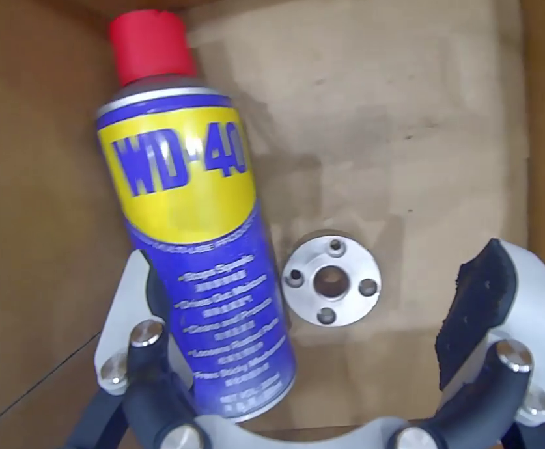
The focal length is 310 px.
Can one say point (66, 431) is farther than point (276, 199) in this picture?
No

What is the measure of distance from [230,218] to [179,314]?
0.050m

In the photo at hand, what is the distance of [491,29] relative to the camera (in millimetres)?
148

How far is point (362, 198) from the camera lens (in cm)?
18.0

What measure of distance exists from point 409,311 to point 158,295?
155mm

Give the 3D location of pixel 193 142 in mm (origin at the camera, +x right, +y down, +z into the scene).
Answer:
(-33, -33, 132)

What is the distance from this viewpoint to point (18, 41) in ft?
0.400

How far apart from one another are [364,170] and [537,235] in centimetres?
11.0

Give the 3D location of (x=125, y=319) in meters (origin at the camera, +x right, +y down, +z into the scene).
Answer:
(-0.042, 0.027, 0.092)

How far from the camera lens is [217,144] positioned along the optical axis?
137 mm

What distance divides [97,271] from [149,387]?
85 mm

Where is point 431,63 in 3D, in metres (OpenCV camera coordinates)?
(0.083, -0.086, 0.158)

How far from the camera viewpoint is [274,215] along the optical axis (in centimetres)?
19.2

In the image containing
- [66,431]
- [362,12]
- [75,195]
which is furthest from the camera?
[362,12]

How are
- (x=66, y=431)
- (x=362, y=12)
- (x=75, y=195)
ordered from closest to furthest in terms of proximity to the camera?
1. (x=66, y=431)
2. (x=75, y=195)
3. (x=362, y=12)

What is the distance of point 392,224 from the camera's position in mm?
180

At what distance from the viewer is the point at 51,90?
0.135 metres

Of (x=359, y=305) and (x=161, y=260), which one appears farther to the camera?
(x=359, y=305)

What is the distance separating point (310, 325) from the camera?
20.5 centimetres

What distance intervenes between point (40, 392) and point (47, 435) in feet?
0.047

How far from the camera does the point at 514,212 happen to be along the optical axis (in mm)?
166

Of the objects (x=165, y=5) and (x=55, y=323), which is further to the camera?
(x=165, y=5)

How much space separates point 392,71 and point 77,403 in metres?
0.206
